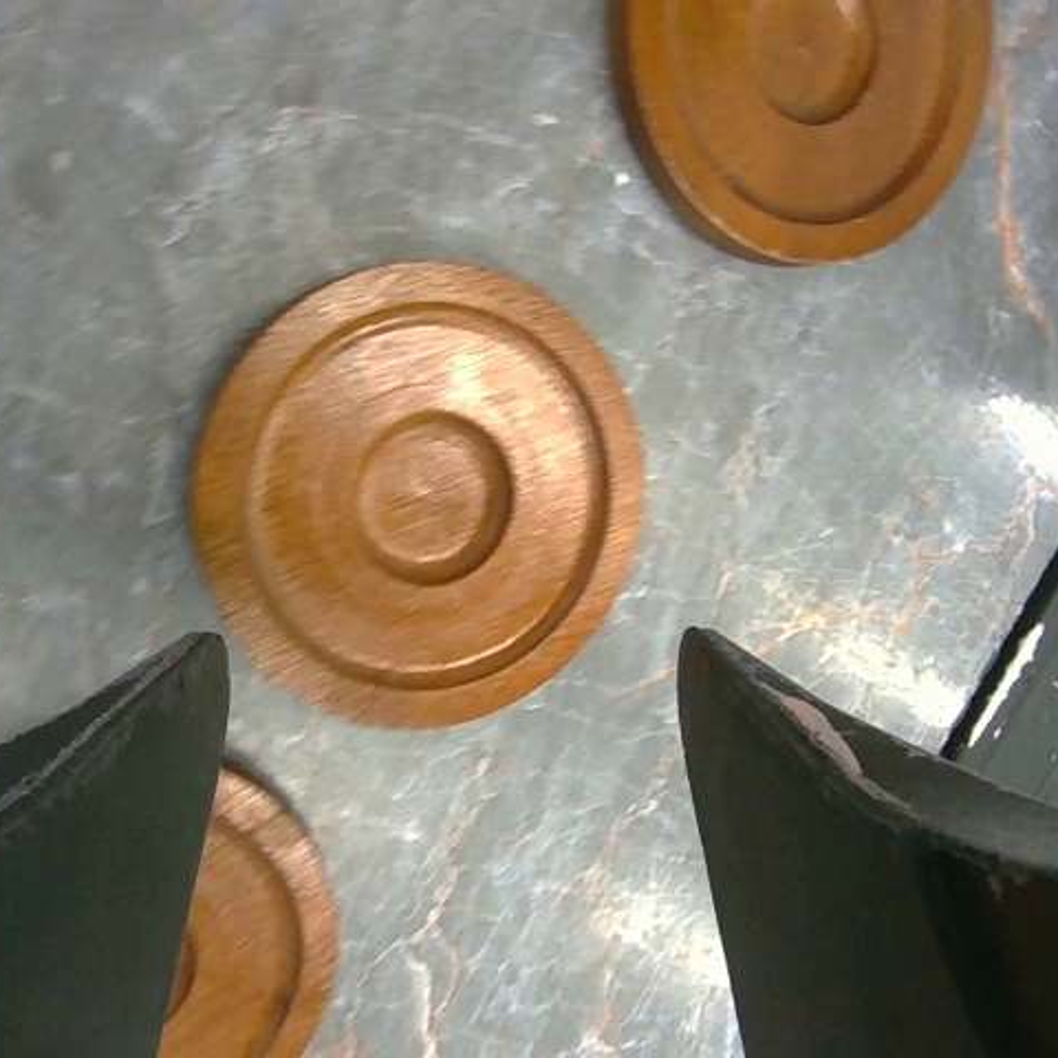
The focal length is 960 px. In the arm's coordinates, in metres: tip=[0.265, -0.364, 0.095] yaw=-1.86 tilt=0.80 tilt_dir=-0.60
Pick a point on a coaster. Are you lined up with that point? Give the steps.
Coaster: at (415, 483)
Spot straight below the gripper: (351, 570)
Offset right in the picture ≈ 0.016 m
Offset up in the picture ≈ 0.019 m
Picture right, in the arm's axes = (cos(yaw), sin(yaw)) = (cos(-1.86), sin(-1.86)) = (-0.285, -0.958)
Picture up, in the arm's axes = (-sin(yaw), cos(yaw)) = (0.958, -0.285)
Move = offset right × picture right + offset up × picture up = 0.016 × (-0.285, -0.958) + 0.019 × (0.958, -0.285) = (0.014, -0.021) m
Target = tip + move = (0.265, -0.364) + (0.014, -0.021) = (0.279, -0.385) m
Length of the move = √(0.014² + (-0.021)²) = 0.025 m
Lined up (within 0.02 m)? 0.025 ≥ 0.02, so no
